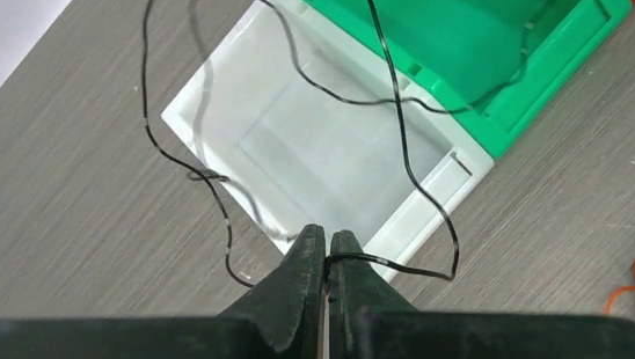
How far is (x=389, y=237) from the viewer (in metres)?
0.298

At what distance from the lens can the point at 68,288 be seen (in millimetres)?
446

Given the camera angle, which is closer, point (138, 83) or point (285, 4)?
point (285, 4)

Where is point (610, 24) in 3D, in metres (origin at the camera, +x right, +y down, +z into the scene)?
(0.171, -0.090, 0.285)

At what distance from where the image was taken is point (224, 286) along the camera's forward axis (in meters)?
0.384

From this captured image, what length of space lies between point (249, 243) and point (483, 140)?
0.625 feet

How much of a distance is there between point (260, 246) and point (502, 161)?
184mm

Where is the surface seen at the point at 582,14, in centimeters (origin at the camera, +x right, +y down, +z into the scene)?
(15.2, -9.5, 28.0)

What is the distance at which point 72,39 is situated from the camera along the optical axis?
20.53 inches

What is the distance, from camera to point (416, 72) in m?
0.276

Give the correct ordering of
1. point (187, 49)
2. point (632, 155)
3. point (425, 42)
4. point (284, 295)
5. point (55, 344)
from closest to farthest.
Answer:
point (55, 344) < point (284, 295) < point (632, 155) < point (425, 42) < point (187, 49)

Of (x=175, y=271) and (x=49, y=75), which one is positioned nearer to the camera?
(x=175, y=271)

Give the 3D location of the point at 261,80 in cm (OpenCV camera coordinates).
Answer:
(-4.2, -7.4, 37.5)

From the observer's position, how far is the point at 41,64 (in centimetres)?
53.3

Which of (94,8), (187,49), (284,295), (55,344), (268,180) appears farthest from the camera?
(94,8)

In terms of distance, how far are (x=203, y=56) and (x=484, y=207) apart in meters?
0.274

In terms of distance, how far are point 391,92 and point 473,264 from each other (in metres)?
0.123

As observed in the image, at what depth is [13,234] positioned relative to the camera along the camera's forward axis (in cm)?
49.0

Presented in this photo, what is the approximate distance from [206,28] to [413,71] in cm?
24.3

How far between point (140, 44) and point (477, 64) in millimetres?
315

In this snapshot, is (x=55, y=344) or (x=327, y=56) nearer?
(x=55, y=344)

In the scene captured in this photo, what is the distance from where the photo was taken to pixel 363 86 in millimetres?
374

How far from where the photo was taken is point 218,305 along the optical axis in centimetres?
38.2
